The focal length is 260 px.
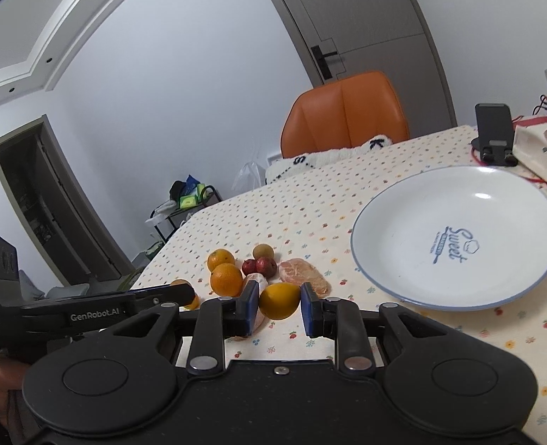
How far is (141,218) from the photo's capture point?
2427 millimetres

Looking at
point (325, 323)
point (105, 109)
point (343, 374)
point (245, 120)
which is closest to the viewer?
point (343, 374)

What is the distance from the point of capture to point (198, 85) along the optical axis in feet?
5.43

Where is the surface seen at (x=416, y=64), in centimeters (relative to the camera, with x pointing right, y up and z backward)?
(89.4, 101.0, -126.7)

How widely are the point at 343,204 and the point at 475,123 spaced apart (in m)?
1.37

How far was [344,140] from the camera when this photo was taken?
83.8 centimetres

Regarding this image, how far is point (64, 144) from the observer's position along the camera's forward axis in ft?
7.03

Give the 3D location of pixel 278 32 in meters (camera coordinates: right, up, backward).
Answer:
(0.022, 1.215, -1.373)

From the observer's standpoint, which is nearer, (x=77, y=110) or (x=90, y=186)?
(x=77, y=110)

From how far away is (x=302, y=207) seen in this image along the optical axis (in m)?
0.43

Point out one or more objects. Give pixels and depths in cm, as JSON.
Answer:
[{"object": "white plate", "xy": [408, 210], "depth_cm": 26.7}]

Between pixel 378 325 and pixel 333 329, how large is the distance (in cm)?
1.8

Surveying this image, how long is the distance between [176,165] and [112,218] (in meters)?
1.15

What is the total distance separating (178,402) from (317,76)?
5.747 ft

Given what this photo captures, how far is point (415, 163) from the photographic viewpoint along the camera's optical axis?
0.38 meters

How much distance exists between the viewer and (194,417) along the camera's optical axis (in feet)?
0.13

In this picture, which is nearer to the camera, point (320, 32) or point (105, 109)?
point (320, 32)

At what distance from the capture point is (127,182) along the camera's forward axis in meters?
2.24
